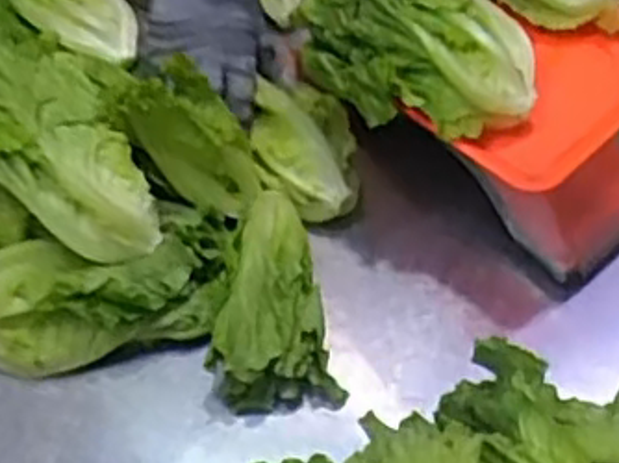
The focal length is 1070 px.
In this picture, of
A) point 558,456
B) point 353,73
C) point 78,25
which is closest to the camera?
point 558,456

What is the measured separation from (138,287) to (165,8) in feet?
0.668

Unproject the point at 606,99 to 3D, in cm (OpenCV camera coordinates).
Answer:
(19.9, -8.9, 70.3)

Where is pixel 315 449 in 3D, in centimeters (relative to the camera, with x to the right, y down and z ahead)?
(0.4, 14.1, 69.6)

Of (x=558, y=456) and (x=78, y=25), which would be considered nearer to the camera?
(x=558, y=456)

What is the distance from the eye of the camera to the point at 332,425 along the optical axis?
70.8 cm

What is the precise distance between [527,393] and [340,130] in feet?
0.909

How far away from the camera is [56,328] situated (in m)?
0.718

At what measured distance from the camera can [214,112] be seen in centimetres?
72.5

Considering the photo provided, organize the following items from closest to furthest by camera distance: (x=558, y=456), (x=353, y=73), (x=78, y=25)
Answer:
(x=558, y=456)
(x=353, y=73)
(x=78, y=25)

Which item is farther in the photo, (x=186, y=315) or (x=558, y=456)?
(x=186, y=315)

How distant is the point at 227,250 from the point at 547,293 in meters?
0.228

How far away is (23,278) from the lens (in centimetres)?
71.6

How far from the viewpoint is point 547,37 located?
2.347ft

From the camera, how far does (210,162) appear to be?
2.460ft

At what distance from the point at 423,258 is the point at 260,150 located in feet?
0.469

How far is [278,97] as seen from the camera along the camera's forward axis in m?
0.789

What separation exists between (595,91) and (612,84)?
0.53 inches

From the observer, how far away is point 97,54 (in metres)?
0.780

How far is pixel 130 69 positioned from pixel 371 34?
0.199 meters

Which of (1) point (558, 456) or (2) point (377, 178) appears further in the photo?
(2) point (377, 178)

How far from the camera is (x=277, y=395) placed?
706 mm

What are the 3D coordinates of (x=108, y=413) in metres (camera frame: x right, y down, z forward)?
(-0.135, 0.123, 0.735)
